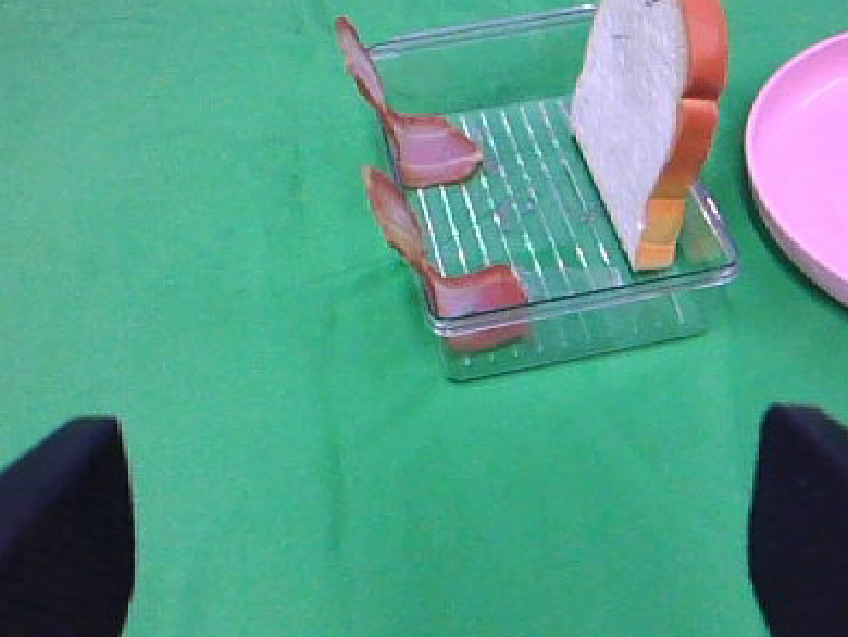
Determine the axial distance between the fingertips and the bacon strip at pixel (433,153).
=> 42.6 cm
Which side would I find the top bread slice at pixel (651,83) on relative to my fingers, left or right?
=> Right
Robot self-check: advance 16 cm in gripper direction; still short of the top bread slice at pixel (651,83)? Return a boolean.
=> True
